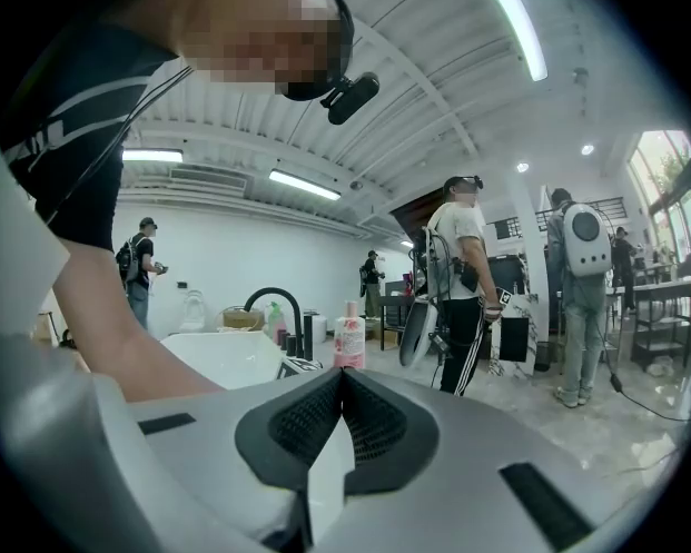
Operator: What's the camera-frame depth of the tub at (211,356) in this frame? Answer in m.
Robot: Close to 0.88 m.
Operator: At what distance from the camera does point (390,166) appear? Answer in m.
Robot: About 2.42 m from the camera.
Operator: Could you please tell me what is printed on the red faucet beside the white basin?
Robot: The faucet beside the white basin is actually black, and no printing is visible on it.
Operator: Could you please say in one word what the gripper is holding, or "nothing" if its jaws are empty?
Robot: Nothing.
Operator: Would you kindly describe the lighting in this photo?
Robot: The room is brightly lit by ceiling lights, with daylight also coming through the windows on the right.
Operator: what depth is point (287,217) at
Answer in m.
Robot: Point (287,217) sits about 3.37 m away.
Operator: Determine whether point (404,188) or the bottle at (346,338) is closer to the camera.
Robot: The bottle at (346,338) is closer.
